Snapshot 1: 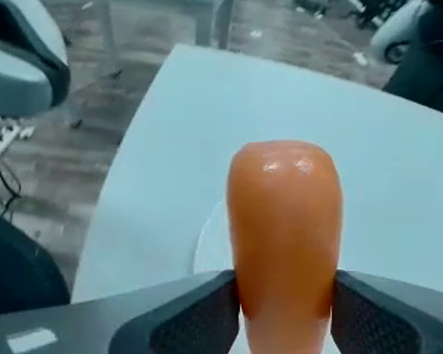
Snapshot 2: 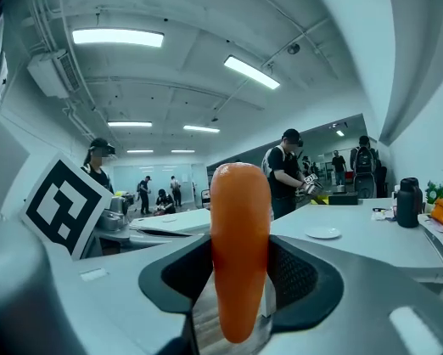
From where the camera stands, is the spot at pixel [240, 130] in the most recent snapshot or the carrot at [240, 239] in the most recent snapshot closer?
The carrot at [240, 239] in the most recent snapshot
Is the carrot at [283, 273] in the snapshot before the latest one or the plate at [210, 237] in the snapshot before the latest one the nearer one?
The carrot
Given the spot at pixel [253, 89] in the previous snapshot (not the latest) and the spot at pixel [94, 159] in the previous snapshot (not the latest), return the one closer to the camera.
The spot at pixel [253, 89] in the previous snapshot (not the latest)
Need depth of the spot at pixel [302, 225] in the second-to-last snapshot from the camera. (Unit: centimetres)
7.4 centimeters
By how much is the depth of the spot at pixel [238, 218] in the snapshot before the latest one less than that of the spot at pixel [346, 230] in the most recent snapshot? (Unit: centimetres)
33.9 centimeters
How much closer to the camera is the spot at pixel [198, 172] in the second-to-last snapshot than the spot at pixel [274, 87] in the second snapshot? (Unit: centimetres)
183.5 centimeters
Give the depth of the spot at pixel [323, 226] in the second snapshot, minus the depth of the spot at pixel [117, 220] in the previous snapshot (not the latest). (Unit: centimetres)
34.8 centimeters
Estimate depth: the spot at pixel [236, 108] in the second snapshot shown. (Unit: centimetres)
388.4 centimeters
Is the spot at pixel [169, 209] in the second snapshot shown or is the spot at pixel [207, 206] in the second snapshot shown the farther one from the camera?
The spot at pixel [207, 206] in the second snapshot shown
